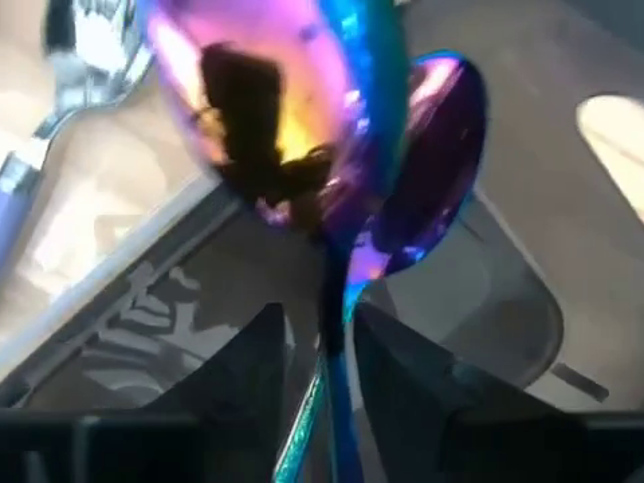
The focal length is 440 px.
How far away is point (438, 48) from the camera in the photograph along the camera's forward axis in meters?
0.15

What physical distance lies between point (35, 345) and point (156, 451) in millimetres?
138

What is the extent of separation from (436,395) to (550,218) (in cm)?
12.8

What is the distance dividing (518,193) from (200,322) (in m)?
0.12

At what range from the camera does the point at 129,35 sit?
12.6 cm

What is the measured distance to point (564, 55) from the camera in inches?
6.45

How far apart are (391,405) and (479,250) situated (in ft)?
0.32

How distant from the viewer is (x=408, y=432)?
7.6 centimetres

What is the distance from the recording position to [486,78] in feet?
0.52

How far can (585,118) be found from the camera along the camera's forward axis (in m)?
0.17

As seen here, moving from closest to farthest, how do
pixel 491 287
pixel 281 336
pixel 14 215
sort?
pixel 281 336 → pixel 14 215 → pixel 491 287

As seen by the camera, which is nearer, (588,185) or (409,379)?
(409,379)

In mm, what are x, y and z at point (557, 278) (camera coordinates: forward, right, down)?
(173, 89, 14)

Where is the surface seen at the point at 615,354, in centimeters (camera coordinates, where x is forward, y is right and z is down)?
(18.0, 11.5, 4.5)

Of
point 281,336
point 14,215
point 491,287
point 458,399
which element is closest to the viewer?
point 458,399

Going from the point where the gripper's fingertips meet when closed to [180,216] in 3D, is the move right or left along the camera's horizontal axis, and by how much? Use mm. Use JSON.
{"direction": "left", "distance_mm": 49}

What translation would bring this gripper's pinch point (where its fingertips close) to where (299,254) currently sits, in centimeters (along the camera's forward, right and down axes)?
(4.1, -0.9, -1.5)

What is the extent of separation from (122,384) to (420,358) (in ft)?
0.38

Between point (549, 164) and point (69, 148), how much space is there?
0.556 feet

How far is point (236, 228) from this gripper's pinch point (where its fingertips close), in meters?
0.05

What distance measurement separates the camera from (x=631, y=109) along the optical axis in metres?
0.17

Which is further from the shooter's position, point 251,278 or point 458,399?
point 251,278

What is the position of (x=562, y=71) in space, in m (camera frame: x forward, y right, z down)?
(0.164, 0.087, -0.061)

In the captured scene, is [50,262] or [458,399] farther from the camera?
[50,262]

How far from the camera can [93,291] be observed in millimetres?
142

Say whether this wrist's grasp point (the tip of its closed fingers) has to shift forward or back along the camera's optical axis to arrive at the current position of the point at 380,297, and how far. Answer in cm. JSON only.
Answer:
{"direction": "forward", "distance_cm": 5.1}

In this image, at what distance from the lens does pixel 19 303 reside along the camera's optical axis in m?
0.14
